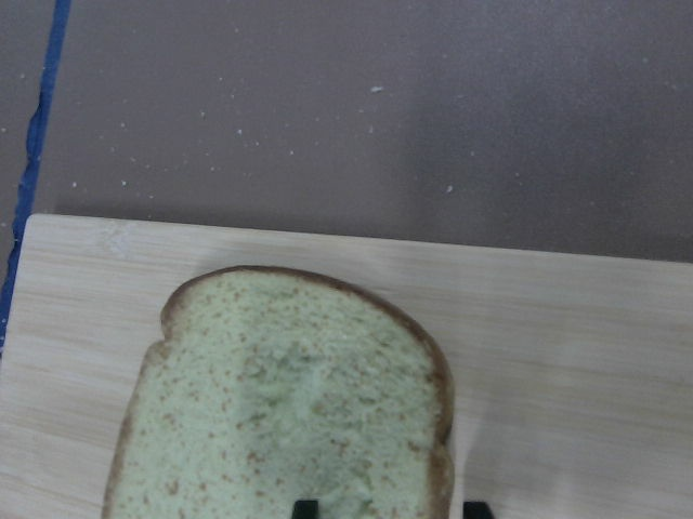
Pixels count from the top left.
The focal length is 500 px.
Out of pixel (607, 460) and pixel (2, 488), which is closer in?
It's pixel (607, 460).
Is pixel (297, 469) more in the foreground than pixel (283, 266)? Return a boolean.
True
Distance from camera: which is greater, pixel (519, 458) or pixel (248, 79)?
Pixel (248, 79) lies farther out.
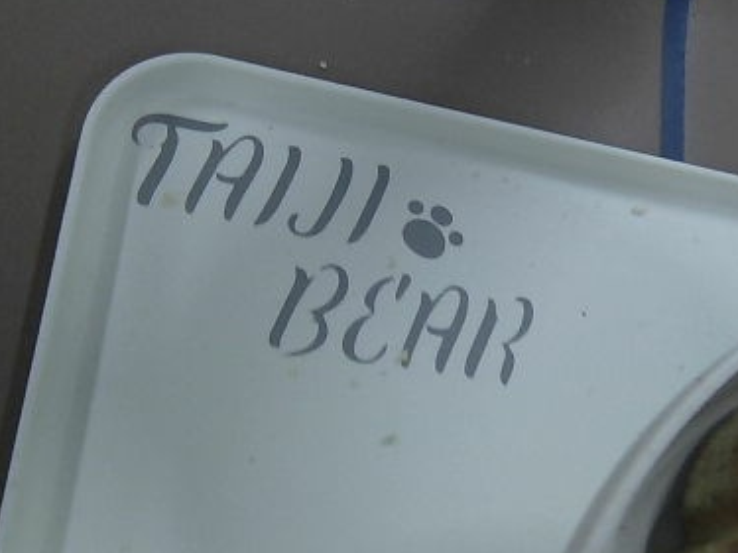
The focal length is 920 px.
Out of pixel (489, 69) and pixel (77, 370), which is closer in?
It's pixel (77, 370).
